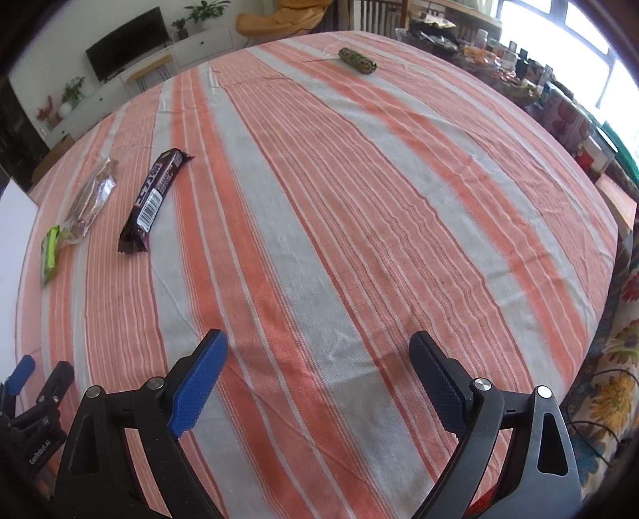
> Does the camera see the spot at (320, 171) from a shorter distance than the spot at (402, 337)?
nope
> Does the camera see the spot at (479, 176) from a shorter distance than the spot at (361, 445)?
nope
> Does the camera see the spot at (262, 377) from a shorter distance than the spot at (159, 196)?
yep
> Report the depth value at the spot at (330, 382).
approx. 110 mm
